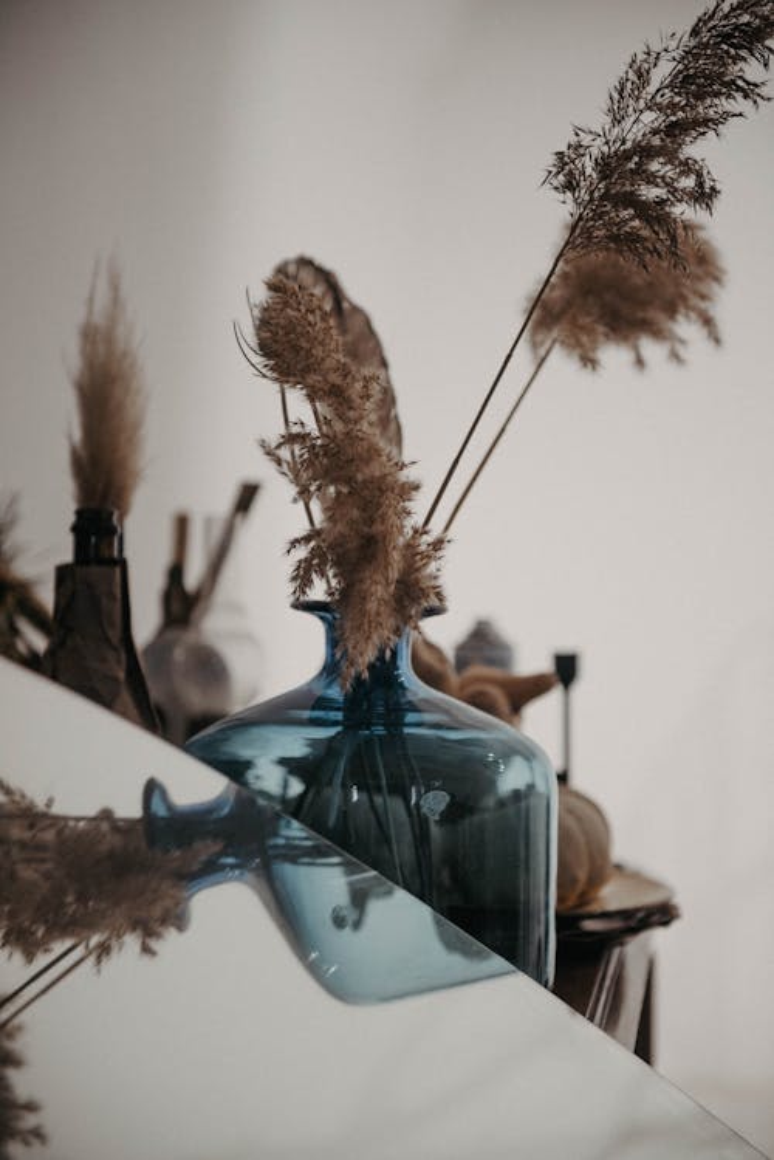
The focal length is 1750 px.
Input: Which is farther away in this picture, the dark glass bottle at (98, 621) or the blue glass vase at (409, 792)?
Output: dark glass bottle
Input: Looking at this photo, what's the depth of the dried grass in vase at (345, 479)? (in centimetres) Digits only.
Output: 100.5
